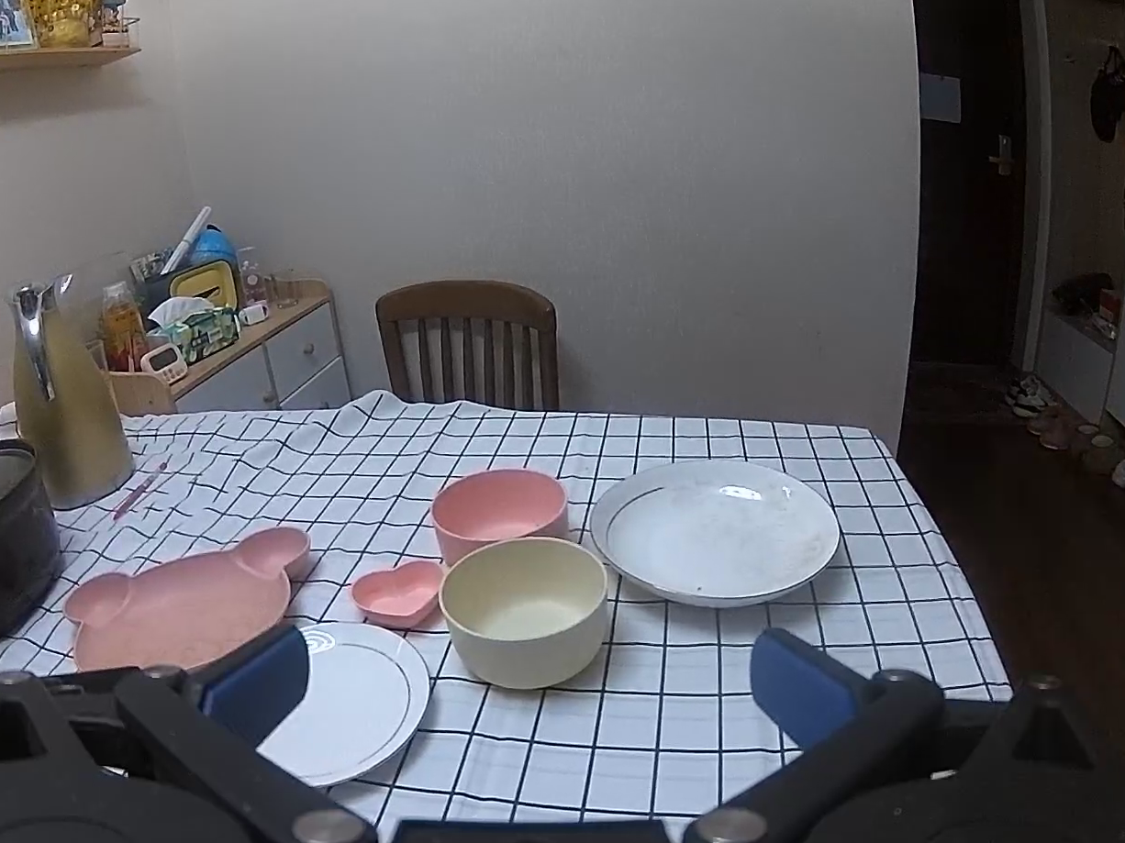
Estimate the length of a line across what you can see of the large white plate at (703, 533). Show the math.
Physical size ≈ 20.4 cm
Edges: (591, 533), (840, 533)
Apparent size = 840 - 591 = 249 px
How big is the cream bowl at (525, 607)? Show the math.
Physical size ≈ 11.2 cm
Edges: (443, 613), (607, 613)
Apparent size = 607 - 443 = 164 px
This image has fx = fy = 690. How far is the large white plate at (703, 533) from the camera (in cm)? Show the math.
Depth = focal length · physical size / apparent size = 690 · 20.4 / 249 = 56.5 cm
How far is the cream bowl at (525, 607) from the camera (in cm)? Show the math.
Depth = focal length · physical size / apparent size = 690 · 11.2 / 164 = 47.1 cm
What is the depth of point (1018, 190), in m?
2.291
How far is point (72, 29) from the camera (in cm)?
84.1
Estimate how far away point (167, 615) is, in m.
0.526
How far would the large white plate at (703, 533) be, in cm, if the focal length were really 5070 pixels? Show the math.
Depth = focal length · physical size / apparent size = 5070 · 20.4 / 249 = 415.4 cm
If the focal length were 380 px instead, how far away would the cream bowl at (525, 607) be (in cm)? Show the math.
Depth = focal length · physical size / apparent size = 380 · 11.2 / 164 = 26.0 cm
